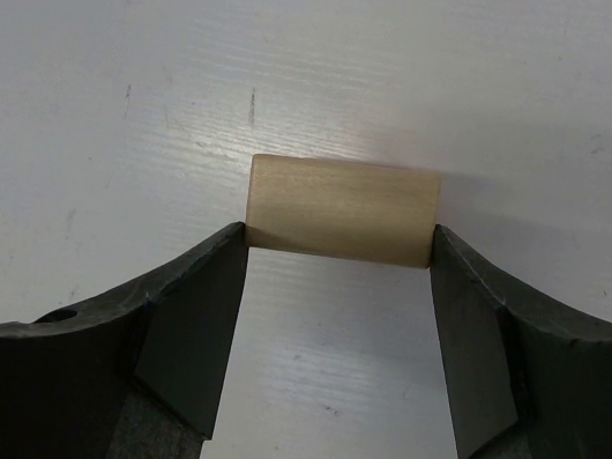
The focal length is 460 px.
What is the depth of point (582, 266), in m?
0.208
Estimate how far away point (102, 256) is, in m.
0.226
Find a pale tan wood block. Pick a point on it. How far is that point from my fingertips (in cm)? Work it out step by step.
Where the fingertips would meet: at (337, 236), depth ≈ 14.9 cm
Pale tan wood block: at (343, 211), depth ≈ 13.9 cm
Ahead = object depth - fingertip depth = 13.9 - 14.9 = -1.0 cm
Right of the fingertips ≈ 0.2 cm
Down from the fingertips ≈ -0.9 cm
Straight-line distance = sqrt(ahead^2 + right^2 + down^2) = sqrt((-1.0)^2 + 0.2^2 + (-0.9)^2) = 1.4 cm
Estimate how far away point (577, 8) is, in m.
0.206
